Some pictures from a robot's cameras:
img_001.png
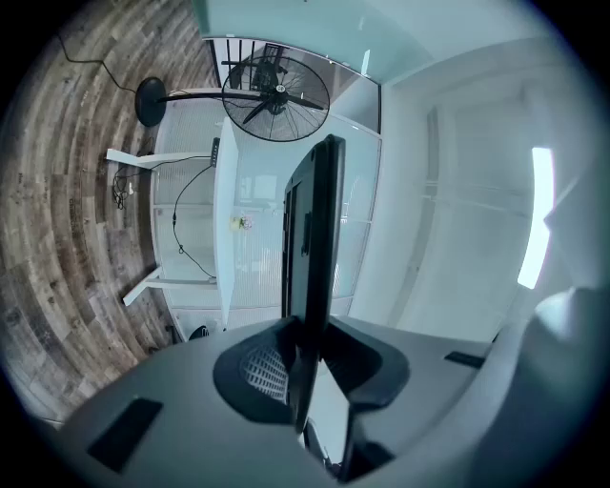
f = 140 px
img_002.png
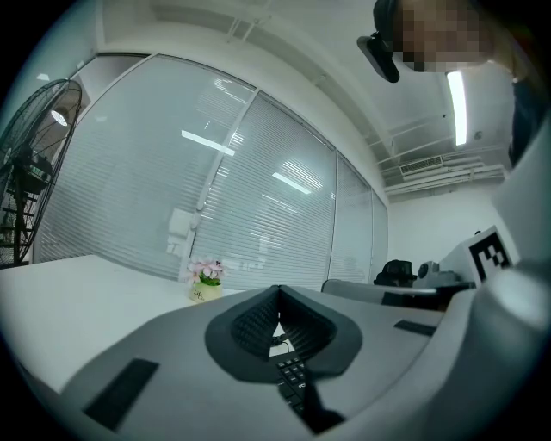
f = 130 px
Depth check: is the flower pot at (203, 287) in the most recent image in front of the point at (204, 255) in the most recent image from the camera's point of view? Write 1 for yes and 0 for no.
1
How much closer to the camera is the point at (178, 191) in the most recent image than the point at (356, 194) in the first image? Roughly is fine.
3 feet
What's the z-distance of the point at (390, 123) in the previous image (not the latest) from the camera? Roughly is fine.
4 feet
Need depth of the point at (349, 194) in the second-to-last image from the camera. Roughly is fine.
5 feet
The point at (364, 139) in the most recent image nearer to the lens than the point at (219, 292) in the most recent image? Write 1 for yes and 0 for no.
0
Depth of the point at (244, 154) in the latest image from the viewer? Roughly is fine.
2 feet
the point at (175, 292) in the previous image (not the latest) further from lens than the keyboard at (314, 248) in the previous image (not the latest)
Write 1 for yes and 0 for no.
1
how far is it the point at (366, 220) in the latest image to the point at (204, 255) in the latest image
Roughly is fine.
6 feet
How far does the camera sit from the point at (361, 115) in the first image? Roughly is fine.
4 feet
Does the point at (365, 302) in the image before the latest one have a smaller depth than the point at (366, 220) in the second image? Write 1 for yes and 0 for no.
0
